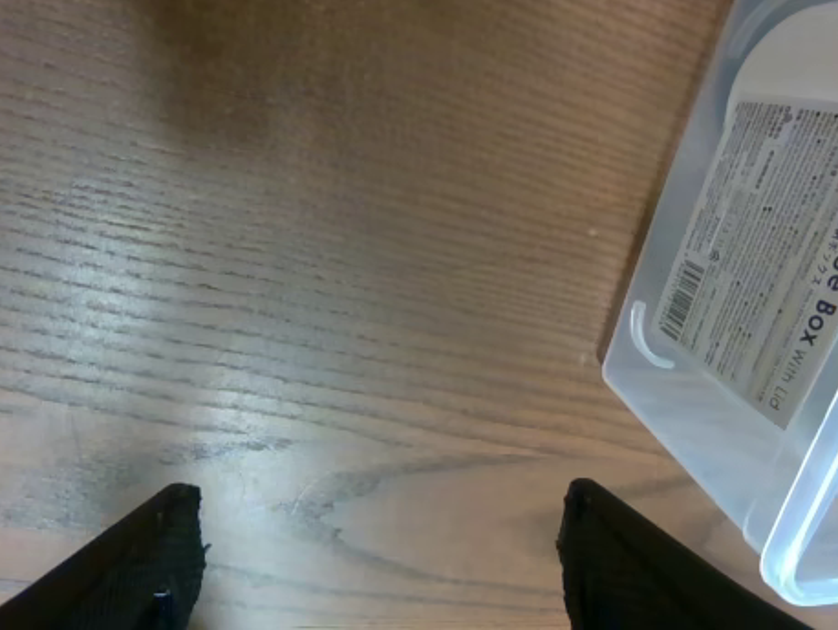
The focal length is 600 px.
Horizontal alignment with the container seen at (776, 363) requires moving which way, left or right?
Right
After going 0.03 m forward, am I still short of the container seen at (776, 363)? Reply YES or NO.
YES
